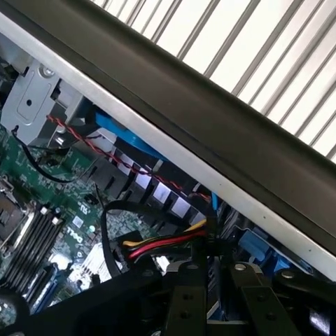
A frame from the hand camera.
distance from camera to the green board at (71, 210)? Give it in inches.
14 inches

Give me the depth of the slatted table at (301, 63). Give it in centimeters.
29 centimeters

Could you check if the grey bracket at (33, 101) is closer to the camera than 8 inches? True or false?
false

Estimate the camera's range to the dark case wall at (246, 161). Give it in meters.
0.14 meters

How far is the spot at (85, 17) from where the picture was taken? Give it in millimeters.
169 millimeters

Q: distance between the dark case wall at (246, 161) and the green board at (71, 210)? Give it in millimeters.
285 millimeters

